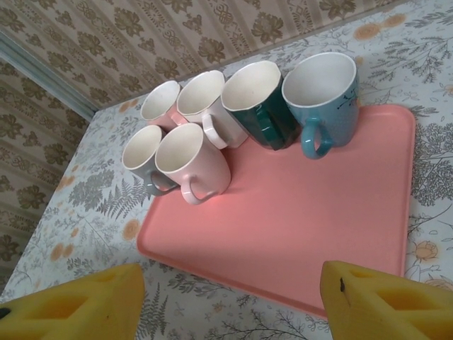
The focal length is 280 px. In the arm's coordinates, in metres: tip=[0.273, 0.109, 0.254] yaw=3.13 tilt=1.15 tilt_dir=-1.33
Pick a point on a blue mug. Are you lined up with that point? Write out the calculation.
Blue mug: pixel (322, 92)
Where the gripper would land if lowered straight down: (356, 338)
Error right in the picture ~ 0.044 m, ignoring height (the point only appears left of the landing spot because of the viewpoint)
Error up in the picture ~ 0.258 m
Picture right, in the arm's axes = (cos(yaw), sin(yaw)) = (cos(3.13), sin(3.13)) = (-1.000, 0.012)
Picture up, in the arm's axes = (-sin(yaw), cos(yaw)) = (-0.012, -1.000)
Move = error right * picture right + error up * picture up = 0.044 * (-1.000, 0.012) + 0.258 * (-0.012, -1.000) = (-0.047, -0.257) m
New position = tip + move = (0.273, 0.109) + (-0.047, -0.257) = (0.226, -0.148) m
Length of the move = sqrt((-0.047)**2 + (-0.257)**2) = 0.261 m
Lined up (within 0.02 m)? 0.261 >= 0.02, so no
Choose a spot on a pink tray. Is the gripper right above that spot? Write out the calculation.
Pink tray: pixel (283, 234)
Where the gripper would land if lowered straight down: (356, 338)
Error right in the picture ~ -0.055 m
Error up in the picture ~ 0.117 m
Picture right, in the arm's axes = (cos(yaw), sin(yaw)) = (cos(3.13), sin(3.13)) = (-1.000, 0.012)
Picture up, in the arm's axes = (-sin(yaw), cos(yaw)) = (-0.012, -1.000)
Move = error right * picture right + error up * picture up = -0.055 * (-1.000, 0.012) + 0.117 * (-0.012, -1.000) = (0.054, -0.118) m
New position = tip + move = (0.273, 0.109) + (0.054, -0.118) = (0.327, -0.009) m
Length of the move = sqrt(0.054**2 + (-0.118)**2) = 0.130 m
Lined up (within 0.02 m)? 0.130 >= 0.02, so no
